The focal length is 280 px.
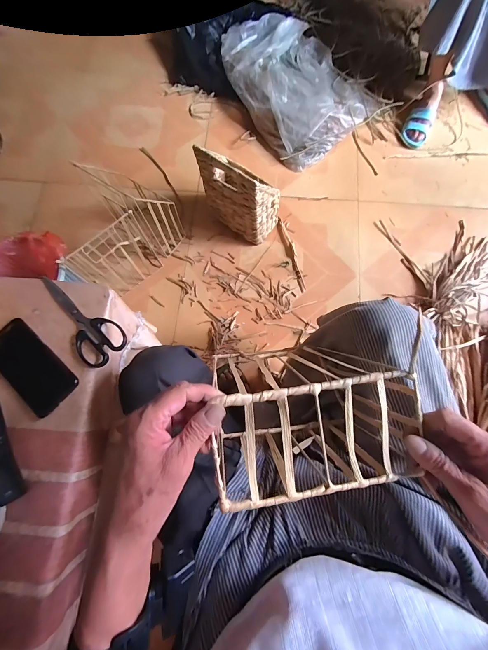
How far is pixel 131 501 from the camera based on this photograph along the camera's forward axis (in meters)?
0.220

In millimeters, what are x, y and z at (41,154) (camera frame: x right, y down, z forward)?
(-792, -669, 1102)

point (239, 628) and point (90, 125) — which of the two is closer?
point (239, 628)

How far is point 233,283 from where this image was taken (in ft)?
3.112

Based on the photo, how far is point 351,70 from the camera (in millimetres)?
1112

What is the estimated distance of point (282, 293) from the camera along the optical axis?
93.3cm

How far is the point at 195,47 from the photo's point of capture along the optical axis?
3.785 feet

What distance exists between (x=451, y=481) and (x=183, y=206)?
41.43 inches

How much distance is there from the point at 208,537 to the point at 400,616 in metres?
0.209

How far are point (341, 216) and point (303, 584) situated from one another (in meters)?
1.018

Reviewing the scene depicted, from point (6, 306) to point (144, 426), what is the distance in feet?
1.365

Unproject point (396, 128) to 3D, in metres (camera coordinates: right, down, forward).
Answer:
(0.592, -0.765, 1.093)

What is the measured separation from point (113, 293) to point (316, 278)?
25.65 inches

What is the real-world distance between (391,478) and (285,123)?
3.743 ft

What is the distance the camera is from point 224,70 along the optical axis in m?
1.132

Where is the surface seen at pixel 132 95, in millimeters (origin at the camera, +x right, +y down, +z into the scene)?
(-469, -964, 1179)

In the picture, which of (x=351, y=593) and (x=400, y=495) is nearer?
(x=351, y=593)

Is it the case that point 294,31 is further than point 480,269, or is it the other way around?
point 294,31

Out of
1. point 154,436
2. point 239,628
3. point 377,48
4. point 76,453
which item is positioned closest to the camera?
point 154,436

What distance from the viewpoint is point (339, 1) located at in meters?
1.258

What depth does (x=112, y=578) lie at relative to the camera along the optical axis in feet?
0.696

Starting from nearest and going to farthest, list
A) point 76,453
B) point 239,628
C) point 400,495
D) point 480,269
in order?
point 239,628
point 400,495
point 76,453
point 480,269

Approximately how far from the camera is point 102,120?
1.153 metres
